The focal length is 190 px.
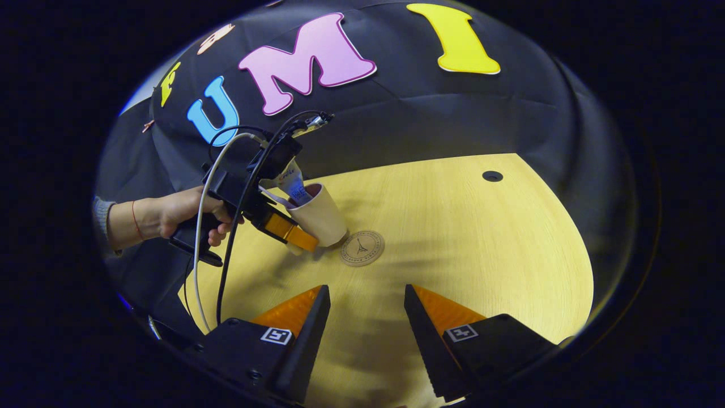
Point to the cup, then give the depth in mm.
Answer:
(320, 219), 290 mm

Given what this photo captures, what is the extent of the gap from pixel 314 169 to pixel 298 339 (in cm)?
62.1

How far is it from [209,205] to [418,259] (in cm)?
31.4

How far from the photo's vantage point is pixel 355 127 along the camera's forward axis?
0.470 meters

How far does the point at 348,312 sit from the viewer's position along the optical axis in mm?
228

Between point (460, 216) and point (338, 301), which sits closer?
point (338, 301)

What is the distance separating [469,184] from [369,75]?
1.275 ft

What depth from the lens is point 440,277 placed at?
8.95 inches

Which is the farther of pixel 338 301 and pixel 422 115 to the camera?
pixel 422 115

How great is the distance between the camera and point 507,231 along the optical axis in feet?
0.776

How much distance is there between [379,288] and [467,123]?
0.498 meters

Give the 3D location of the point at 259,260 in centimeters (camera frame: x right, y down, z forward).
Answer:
(-26.0, 14.6, 38.7)

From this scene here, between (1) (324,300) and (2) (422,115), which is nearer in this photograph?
(1) (324,300)

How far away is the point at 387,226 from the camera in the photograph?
1.149ft

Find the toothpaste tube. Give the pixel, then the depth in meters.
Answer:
[294,185], 0.285 meters

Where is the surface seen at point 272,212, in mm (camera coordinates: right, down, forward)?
(-129, 6, 238)

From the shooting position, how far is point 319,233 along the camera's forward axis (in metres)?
0.301

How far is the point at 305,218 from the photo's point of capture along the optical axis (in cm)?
28.1

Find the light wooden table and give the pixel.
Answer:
(481, 244)

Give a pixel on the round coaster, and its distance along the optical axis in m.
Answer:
[363, 247], 0.325 m

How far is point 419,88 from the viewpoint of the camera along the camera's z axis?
1.131 feet
